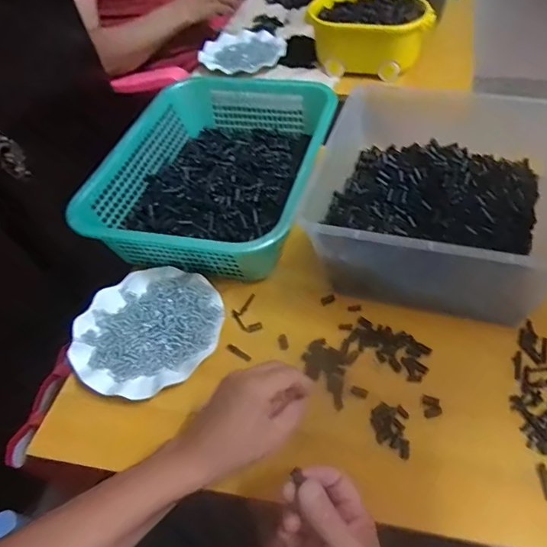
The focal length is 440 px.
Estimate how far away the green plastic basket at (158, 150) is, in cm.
66.4
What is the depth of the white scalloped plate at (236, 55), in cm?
99.4
